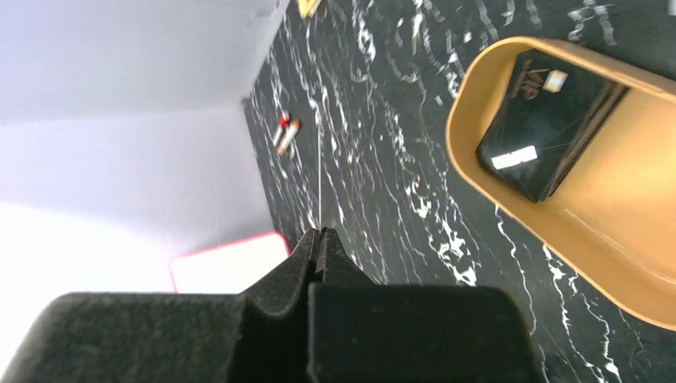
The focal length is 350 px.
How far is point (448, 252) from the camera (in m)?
0.353
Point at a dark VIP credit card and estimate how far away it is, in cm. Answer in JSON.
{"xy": [560, 101], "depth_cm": 20.3}
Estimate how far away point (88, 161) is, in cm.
77.6
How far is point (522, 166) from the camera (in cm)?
23.2
